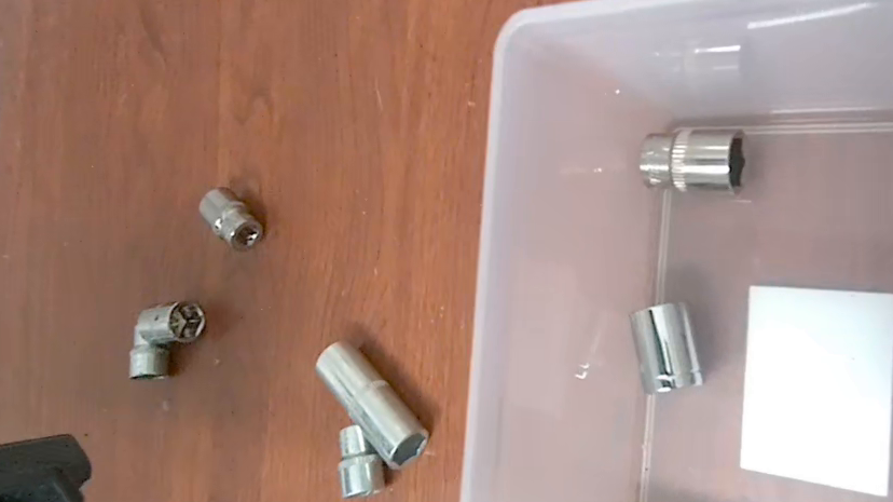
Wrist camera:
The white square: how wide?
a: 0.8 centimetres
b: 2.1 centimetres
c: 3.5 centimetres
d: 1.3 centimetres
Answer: c: 3.5 centimetres
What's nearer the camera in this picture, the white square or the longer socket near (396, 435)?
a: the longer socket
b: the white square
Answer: b: the white square
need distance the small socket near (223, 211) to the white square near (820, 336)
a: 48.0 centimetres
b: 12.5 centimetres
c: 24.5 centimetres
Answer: c: 24.5 centimetres
